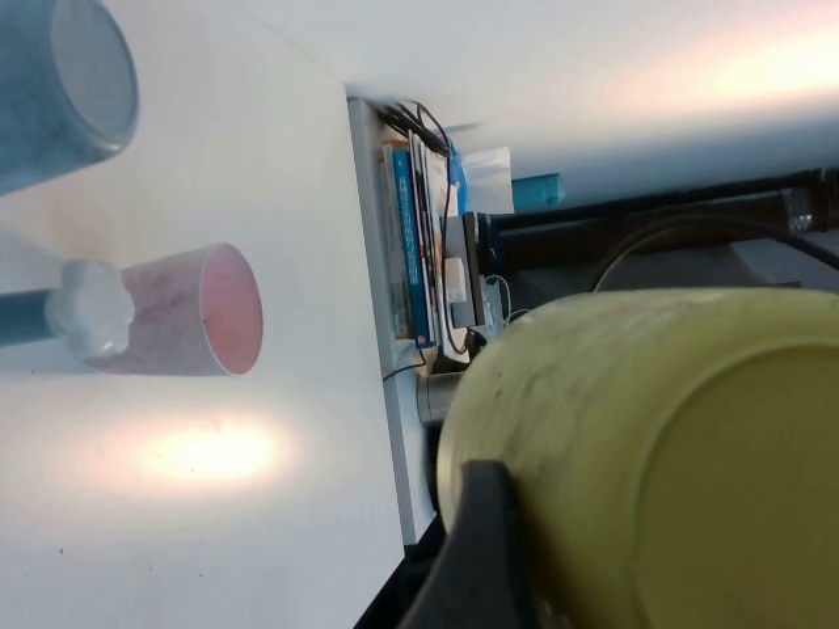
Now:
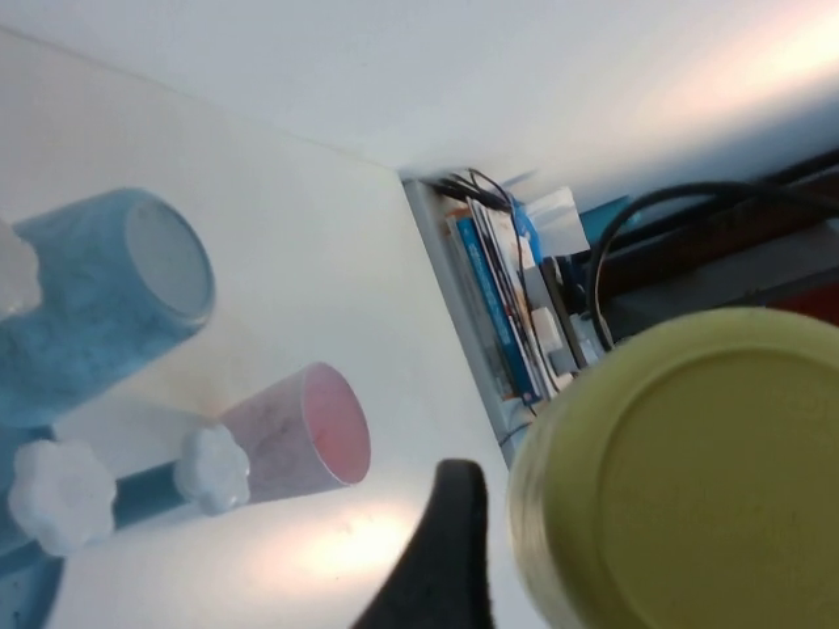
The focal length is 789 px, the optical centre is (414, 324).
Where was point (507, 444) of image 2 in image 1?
[390, 381]
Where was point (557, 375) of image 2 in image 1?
[454, 326]
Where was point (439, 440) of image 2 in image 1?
[327, 361]
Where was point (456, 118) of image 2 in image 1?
[420, 42]
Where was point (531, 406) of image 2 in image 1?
[422, 350]
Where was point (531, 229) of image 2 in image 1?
[462, 180]
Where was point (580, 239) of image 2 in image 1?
[506, 202]
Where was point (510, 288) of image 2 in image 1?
[430, 231]
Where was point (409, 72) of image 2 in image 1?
out of view
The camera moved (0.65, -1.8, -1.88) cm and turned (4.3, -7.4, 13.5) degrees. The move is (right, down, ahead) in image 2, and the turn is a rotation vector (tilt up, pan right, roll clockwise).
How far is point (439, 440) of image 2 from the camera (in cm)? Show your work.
In image 1: (327, 361)
Lens distortion: small
With the camera's turn undone = (327, 361) rotated by (-4.3, 7.4, -13.5) degrees = (446, 427)
Disparity in y = 427 − 440 = -13 px
Pixels from centre = 427 − 324 = 103 px
Depth = (focal length × move down − pixels from centre × move ahead) / disparity = (789 × (-1.8) − 103 × (-1.88)) / (-13) = (-1420.2 − (-193.64)) / (-13) = -1226.56 / (-13) = 94.4 cm
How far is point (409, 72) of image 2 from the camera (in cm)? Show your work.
In image 1: out of view, so can't triangulate
Depth ≈ 86.9 cm
